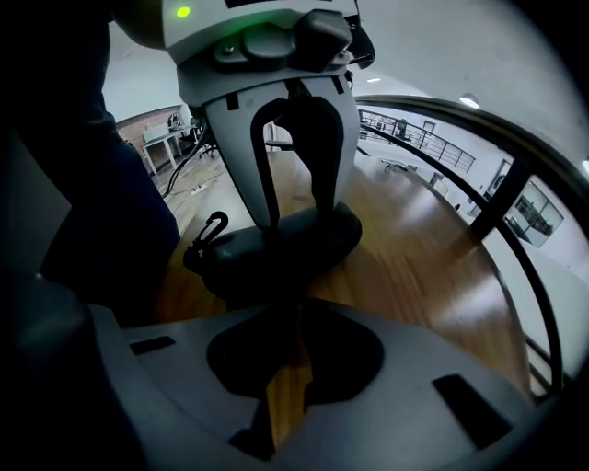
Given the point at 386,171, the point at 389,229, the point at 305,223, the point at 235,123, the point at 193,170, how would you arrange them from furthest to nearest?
the point at 193,170
the point at 386,171
the point at 389,229
the point at 305,223
the point at 235,123

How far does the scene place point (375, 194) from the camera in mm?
256

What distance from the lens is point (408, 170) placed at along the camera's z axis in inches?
14.89

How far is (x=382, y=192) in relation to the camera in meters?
0.262

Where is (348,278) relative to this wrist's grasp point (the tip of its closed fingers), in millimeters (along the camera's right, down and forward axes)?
(61, -1, 34)

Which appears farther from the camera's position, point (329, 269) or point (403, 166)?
point (403, 166)

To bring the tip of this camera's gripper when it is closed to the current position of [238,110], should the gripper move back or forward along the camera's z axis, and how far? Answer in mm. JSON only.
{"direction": "back", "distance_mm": 51}

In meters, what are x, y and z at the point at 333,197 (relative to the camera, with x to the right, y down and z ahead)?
(0.030, -0.028, 0.114)

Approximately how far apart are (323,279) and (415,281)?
117 mm

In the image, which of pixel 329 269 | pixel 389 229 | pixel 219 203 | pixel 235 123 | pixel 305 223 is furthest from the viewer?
pixel 219 203

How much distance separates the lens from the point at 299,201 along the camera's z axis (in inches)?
9.10

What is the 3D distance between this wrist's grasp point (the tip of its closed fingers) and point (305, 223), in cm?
6.1

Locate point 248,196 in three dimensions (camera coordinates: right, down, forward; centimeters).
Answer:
(-3.0, -2.1, 8.1)

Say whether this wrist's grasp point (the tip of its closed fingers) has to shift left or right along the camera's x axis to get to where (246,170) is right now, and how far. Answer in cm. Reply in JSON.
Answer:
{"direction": "left", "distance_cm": 2.3}

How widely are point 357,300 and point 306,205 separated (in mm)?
157

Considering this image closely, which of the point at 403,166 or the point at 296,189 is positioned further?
the point at 403,166

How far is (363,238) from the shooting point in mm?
178

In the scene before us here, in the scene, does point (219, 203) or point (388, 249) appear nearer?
point (388, 249)

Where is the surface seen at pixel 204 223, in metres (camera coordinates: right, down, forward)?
(-0.151, -0.011, 0.198)

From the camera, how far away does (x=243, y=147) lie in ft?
0.216

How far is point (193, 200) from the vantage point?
1540 mm

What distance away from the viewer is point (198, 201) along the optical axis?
4.968 ft

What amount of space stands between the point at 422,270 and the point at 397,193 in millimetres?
190

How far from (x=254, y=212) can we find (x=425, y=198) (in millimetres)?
392

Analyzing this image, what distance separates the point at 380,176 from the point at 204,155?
394.8 centimetres

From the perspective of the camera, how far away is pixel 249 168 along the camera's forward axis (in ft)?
0.237
